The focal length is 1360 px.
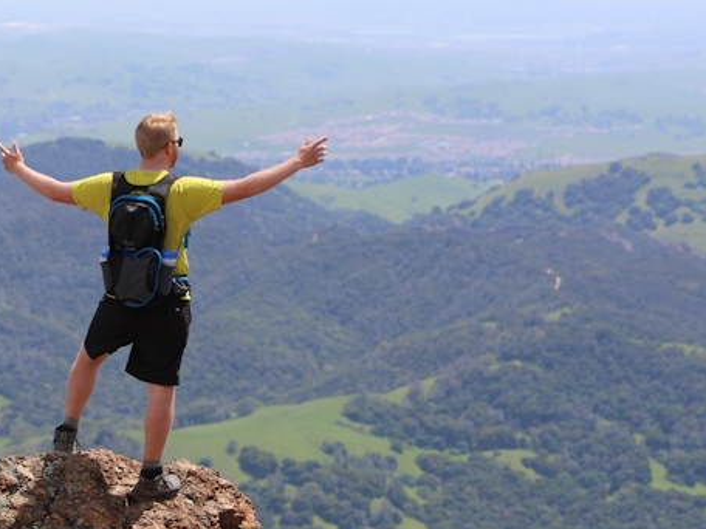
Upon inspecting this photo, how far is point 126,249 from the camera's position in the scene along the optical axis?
44.0ft

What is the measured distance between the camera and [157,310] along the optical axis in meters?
13.8

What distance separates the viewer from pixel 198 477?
14.6 metres

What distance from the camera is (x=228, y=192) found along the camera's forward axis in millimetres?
13838

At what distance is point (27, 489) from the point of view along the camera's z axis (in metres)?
13.9

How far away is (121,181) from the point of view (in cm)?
1373

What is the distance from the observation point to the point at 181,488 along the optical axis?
1425cm

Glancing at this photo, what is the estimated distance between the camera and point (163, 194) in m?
13.5
